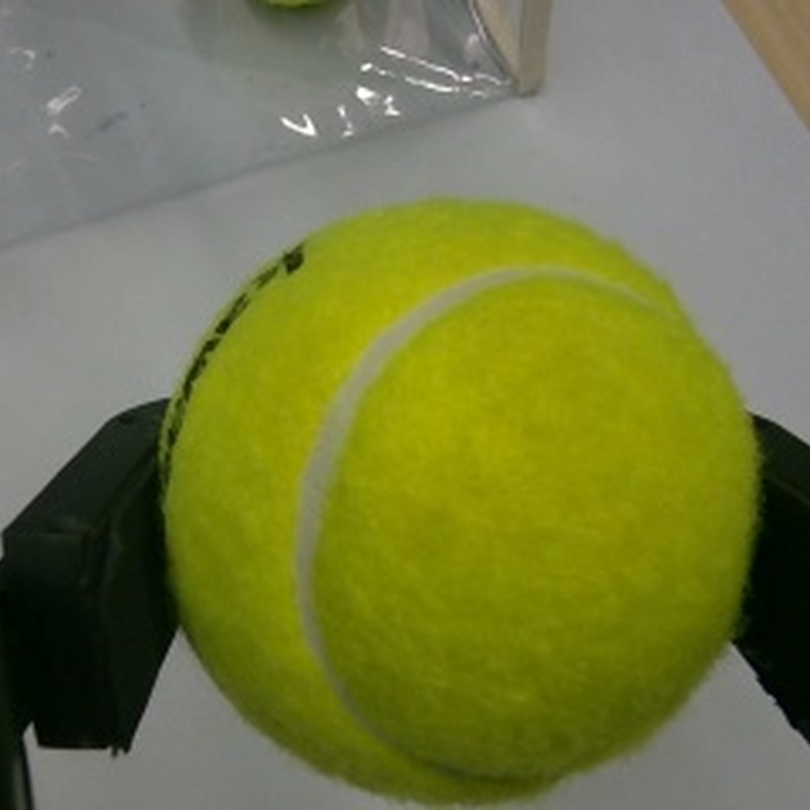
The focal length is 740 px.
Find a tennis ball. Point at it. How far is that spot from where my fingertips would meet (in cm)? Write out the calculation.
Where the fingertips would meet: pixel (431, 447), depth: about 11.2 cm
Tennis ball: pixel (460, 447), depth: about 6.0 cm
Forward = object depth - fingertip depth = 6.0 - 11.2 = -5.2 cm
Right of the fingertips: about -0.2 cm
Down from the fingertips: about -0.3 cm
Distance = sqrt(forward^2 + right^2 + down^2) = sqrt((-5.2)^2 + (-0.2)^2 + (-0.3)^2) = 5.2 cm
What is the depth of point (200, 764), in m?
0.212
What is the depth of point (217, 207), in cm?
26.1
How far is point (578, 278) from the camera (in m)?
0.070
